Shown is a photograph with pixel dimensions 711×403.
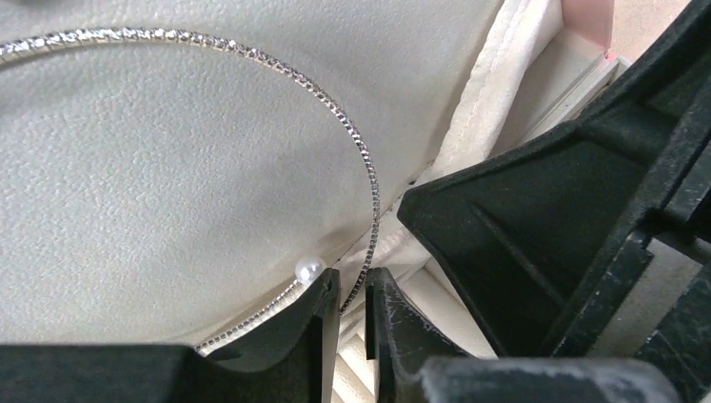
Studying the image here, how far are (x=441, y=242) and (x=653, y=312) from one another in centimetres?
7.3

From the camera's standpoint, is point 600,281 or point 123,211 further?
point 123,211

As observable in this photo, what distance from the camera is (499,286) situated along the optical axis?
11.6 cm

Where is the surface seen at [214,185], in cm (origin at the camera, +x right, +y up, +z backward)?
(-3.8, 0.4, -11.2)

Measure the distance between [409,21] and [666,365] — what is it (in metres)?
0.101

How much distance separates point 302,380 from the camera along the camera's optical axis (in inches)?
2.70

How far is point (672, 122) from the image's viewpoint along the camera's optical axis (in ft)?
0.253

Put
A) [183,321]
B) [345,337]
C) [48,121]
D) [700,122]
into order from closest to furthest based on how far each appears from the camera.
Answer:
[700,122], [48,121], [183,321], [345,337]

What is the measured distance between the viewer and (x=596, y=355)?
0.076 metres

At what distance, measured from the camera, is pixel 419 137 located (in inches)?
5.76

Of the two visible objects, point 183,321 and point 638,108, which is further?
point 183,321

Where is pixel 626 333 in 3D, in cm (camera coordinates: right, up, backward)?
(5.0, -2.4, -7.1)

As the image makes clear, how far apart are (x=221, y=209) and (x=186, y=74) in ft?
0.128

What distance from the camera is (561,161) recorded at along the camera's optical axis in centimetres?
9.8

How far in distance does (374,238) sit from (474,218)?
4.2 cm

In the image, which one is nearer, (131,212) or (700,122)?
(700,122)

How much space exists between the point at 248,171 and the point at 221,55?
1.28 inches

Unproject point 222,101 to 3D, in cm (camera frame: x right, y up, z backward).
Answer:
(-3.2, 2.4, -10.1)

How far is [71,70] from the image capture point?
0.082 meters

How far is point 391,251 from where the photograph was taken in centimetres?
16.2

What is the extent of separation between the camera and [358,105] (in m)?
0.124

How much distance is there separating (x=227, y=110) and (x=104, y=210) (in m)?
0.038

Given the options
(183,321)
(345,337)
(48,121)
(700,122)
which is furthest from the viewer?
(345,337)
